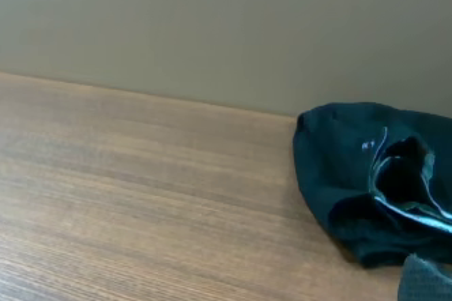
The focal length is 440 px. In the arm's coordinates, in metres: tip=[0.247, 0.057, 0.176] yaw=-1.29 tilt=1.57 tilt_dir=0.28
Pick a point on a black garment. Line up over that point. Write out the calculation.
Black garment: at (441, 188)
Spot straight below the gripper: below the picture
Gap right in the picture ≈ 0.233 m
Gap up in the picture ≈ 0.278 m
Picture right, in the arm's axes = (cos(yaw), sin(yaw)) = (cos(-1.29), sin(-1.29)) = (0.277, -0.961)
Picture up, in the arm's axes = (-sin(yaw), cos(yaw)) = (0.961, 0.277)
Move = gap right · picture right + gap up · picture up = 0.233 · (0.277, -0.961) + 0.278 · (0.961, 0.277) = (0.332, -0.147) m
Goal = tip + move = (0.247, 0.057) + (0.332, -0.147) = (0.579, -0.090) m
Length of the move = √(0.332² + (-0.147)²) = 0.363 m
Lined up already (within 0.02 m)? 0.363 ≥ 0.02, so no
